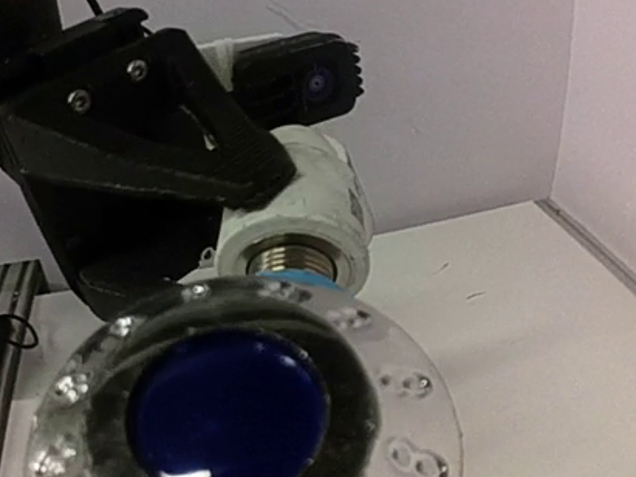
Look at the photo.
Query: Pixel (256, 406) closer than pixel (265, 158)?
Result: yes
Query: From the camera's point of view, which is nearer: pixel (222, 473) or pixel (23, 361)?
Result: I'd say pixel (222, 473).
Query: Check whether pixel (483, 143) lies at a greater depth than pixel (454, 352).
Result: yes
Query: What's the z-distance of pixel (10, 404) from the camera?
Result: It's about 47 cm away.
